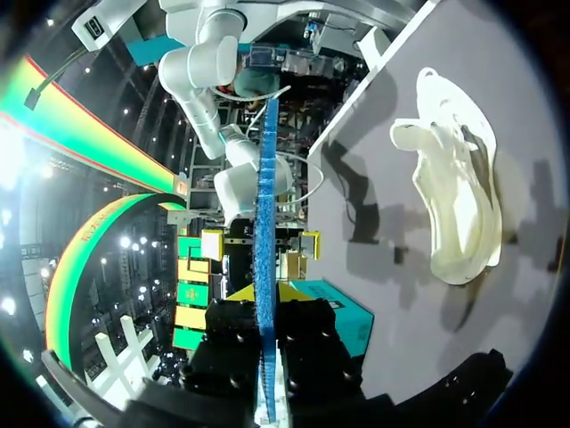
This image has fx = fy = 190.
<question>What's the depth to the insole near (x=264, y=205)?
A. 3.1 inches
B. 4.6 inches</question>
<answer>A. 3.1 inches</answer>
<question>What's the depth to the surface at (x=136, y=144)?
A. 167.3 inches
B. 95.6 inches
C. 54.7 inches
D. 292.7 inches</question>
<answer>A. 167.3 inches</answer>
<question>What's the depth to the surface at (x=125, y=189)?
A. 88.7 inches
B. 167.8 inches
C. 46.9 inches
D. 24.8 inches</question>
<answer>B. 167.8 inches</answer>
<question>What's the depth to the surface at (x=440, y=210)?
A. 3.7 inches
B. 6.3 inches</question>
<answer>B. 6.3 inches</answer>
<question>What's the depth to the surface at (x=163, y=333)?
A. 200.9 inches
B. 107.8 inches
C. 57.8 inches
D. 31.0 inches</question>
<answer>A. 200.9 inches</answer>
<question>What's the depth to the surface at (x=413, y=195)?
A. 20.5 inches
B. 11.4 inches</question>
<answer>B. 11.4 inches</answer>
